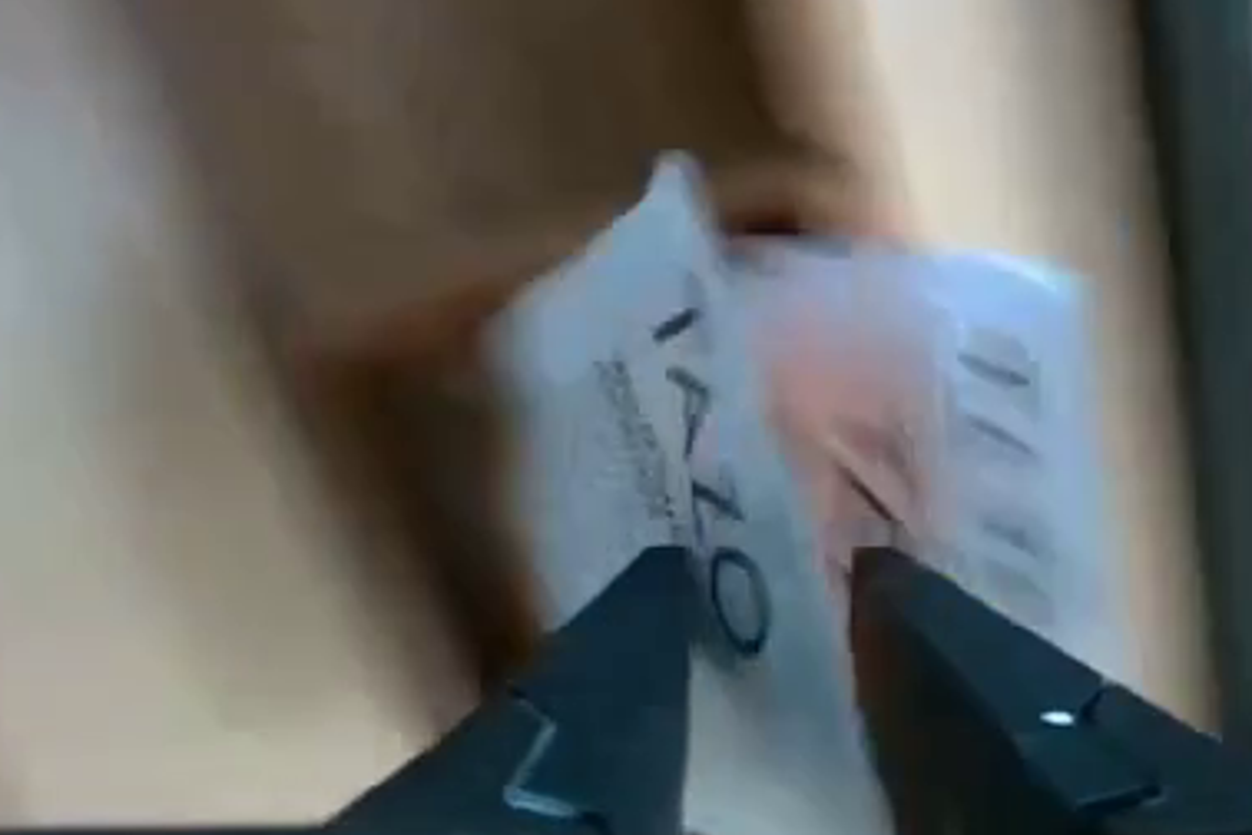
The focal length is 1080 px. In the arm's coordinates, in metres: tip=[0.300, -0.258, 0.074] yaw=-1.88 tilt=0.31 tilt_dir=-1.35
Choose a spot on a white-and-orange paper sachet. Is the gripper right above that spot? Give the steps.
White-and-orange paper sachet: pixel (789, 548)
Where the gripper would land: (789, 602)
Error right in the image ≈ -0.001 m
Error up in the image ≈ 0.007 m
Image right, in the arm's axes = (cos(yaw), sin(yaw)) = (cos(-1.88), sin(-1.88)) = (-0.304, -0.953)
Image up, in the arm's axes = (-sin(yaw), cos(yaw)) = (0.953, -0.304)
Move = error right × image right + error up × image up = -0.001 × (-0.304, -0.953) + 0.007 × (0.953, -0.304) = (0.007, -0.001) m
Target = tip + move = (0.300, -0.258) + (0.007, -0.001) = (0.307, -0.259) m
Distance to move = √(0.007² + (-0.001)²) = 0.007 m
Lined up (within 0.02 m)? 0.007 < 0.02, so yes
